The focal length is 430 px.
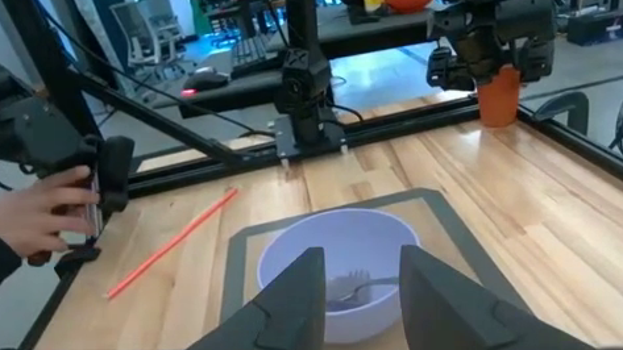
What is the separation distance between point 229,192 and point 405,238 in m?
0.382

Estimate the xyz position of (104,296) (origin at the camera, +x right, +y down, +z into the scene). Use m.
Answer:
(-0.255, 0.151, 0.528)

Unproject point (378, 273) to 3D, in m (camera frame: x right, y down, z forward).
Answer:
(0.069, 0.101, 0.434)

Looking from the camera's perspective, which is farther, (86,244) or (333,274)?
(86,244)

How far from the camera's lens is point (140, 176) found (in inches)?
31.68

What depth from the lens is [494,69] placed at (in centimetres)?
60.7

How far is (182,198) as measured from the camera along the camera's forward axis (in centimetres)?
72.8

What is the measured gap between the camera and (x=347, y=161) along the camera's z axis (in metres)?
0.731

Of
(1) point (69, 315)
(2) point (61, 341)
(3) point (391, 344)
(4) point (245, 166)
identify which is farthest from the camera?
(4) point (245, 166)

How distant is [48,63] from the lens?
657 mm

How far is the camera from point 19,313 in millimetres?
542

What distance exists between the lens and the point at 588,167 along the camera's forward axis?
0.559 m

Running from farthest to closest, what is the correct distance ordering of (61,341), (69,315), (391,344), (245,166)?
(245,166)
(69,315)
(61,341)
(391,344)

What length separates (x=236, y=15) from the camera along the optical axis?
418.8 centimetres

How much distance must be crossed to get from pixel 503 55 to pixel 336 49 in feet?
1.601

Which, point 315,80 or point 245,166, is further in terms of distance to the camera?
point 245,166

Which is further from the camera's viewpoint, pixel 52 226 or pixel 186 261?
pixel 186 261

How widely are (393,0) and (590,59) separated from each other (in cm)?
317.3

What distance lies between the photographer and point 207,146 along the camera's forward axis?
2.523 ft

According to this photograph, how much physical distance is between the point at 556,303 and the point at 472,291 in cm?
37.0

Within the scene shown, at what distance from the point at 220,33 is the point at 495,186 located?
464.6cm

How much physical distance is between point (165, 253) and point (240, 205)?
13.2cm

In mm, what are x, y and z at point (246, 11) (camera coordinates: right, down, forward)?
(-603, -1539, 4103)
